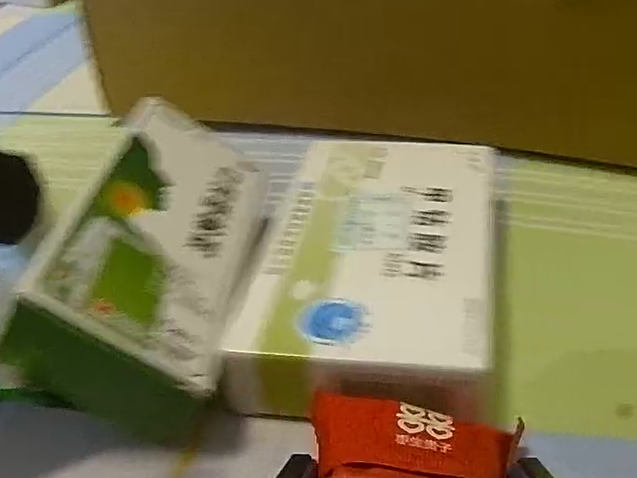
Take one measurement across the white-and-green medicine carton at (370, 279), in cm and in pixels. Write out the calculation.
Real size ≈ 7.2 cm
Edge pixels: (247, 277), (493, 281)
Apparent size = √((493 - 247)² + (281 - 277)²) = 246 px
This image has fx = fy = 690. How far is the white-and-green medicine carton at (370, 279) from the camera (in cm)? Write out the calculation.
Distance = focal length × real size / apparent size = 690 × 7.2 / 246 = 20.2 cm
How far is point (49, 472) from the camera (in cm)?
17.3
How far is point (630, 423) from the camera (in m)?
0.187
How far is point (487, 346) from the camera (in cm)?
17.8
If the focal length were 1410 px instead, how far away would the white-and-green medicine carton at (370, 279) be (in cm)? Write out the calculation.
Distance = focal length × real size / apparent size = 1410 × 7.2 / 246 = 41.3 cm
